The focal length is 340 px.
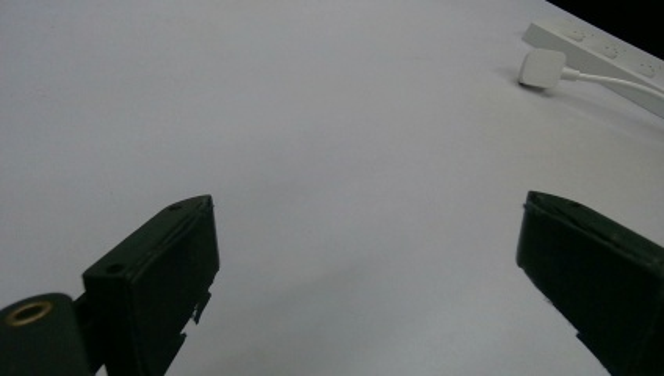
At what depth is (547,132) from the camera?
0.304 metres

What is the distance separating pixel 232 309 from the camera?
0.152 metres

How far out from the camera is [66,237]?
16.1 centimetres

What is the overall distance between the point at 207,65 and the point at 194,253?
24.4cm

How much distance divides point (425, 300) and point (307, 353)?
6.5 cm

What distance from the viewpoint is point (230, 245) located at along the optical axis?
17.3 centimetres

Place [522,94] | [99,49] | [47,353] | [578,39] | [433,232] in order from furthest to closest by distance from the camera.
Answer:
[578,39] → [522,94] → [99,49] → [433,232] → [47,353]

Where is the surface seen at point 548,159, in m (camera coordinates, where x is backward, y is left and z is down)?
(-0.275, -0.176, -0.024)

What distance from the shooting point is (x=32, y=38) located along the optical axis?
0.265 metres

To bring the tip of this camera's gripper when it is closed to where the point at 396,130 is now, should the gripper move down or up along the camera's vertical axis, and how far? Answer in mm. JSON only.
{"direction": "up", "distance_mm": 52}

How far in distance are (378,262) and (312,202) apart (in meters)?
0.052

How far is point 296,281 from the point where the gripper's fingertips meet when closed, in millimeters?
70

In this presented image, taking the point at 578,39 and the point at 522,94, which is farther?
the point at 578,39

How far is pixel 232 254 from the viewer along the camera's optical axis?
0.170 m

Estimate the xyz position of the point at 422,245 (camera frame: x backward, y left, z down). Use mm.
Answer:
(-194, -51, 32)

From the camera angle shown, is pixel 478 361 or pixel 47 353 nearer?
pixel 47 353

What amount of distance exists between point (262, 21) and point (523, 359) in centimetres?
36.1

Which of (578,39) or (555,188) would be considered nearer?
(555,188)

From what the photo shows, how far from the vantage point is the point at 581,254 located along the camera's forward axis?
7.3 centimetres

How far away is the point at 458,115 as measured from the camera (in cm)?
29.6

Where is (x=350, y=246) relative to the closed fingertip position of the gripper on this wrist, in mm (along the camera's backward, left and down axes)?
(-72, 0, 24)

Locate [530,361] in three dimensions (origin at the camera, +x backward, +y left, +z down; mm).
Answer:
(-158, -93, 81)

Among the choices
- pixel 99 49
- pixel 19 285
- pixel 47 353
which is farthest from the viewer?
pixel 99 49

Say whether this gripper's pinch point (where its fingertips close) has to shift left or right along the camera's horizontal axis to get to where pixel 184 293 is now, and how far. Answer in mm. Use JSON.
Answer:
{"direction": "left", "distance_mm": 43}

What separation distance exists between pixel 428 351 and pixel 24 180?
22.2cm

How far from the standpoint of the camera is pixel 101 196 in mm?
179
